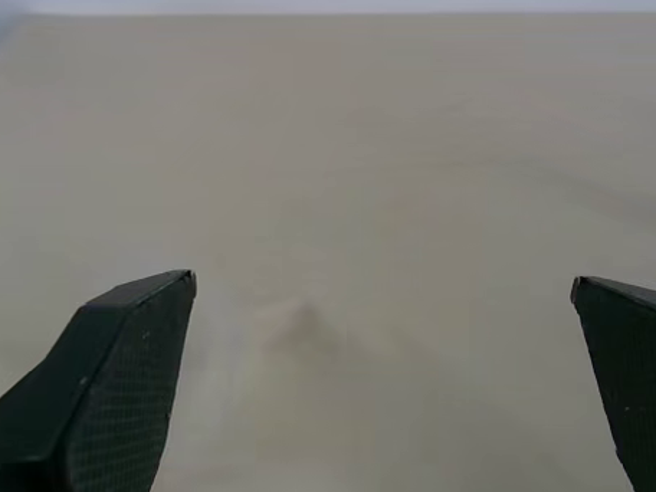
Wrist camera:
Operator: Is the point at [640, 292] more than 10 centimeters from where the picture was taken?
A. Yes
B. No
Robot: B.
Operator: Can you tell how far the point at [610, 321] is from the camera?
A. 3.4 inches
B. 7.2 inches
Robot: A.
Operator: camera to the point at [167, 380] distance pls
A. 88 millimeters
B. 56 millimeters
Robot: A.
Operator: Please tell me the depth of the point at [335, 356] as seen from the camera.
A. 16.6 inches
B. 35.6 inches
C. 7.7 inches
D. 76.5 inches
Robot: C.
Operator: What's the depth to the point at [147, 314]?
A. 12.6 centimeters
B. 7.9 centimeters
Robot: B.
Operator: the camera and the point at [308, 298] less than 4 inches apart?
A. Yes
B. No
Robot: B.
